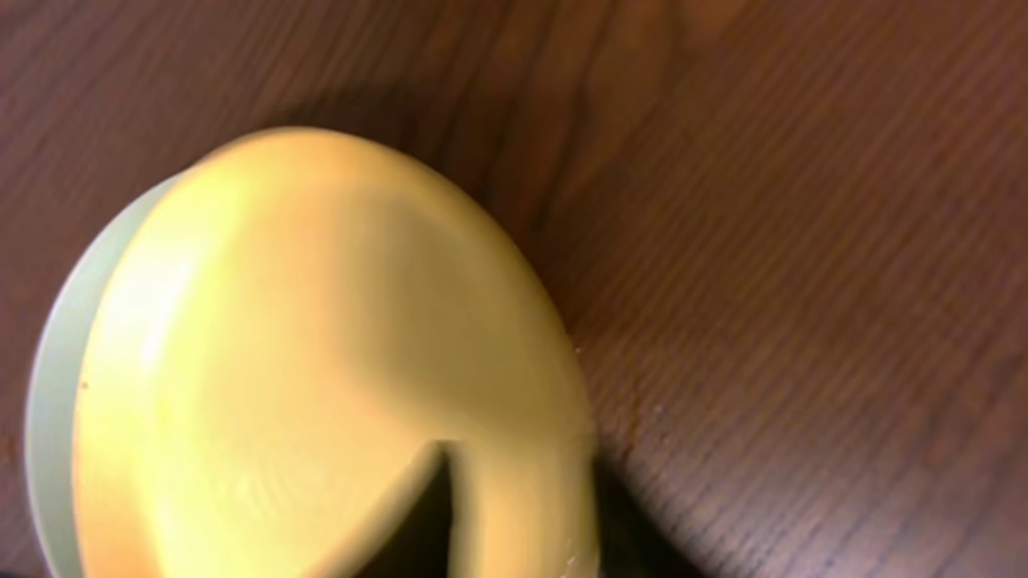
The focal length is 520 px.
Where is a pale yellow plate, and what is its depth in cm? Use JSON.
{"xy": [387, 345], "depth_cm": 16.5}
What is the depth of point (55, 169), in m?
0.23
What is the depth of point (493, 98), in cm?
18.3
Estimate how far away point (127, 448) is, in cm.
18.0
